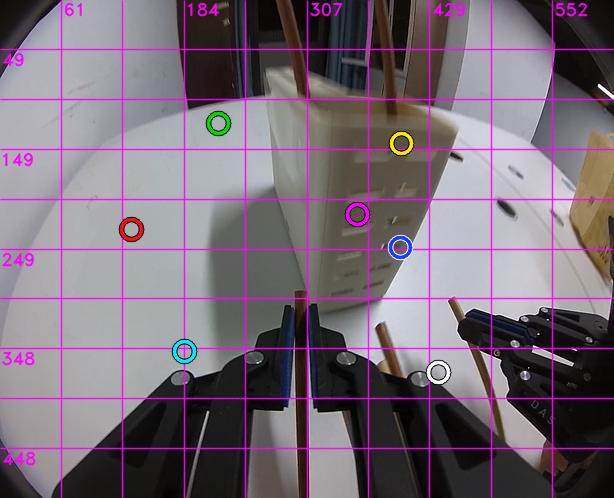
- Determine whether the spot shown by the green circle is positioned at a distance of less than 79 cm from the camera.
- yes
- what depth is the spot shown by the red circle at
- 27.2 cm
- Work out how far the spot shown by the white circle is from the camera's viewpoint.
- 16.7 cm
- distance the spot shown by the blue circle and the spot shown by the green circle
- 55.8 cm
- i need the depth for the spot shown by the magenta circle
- 12.2 cm
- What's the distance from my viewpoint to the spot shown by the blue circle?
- 15.8 cm
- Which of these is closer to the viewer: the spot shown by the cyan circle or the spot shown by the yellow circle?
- the spot shown by the yellow circle
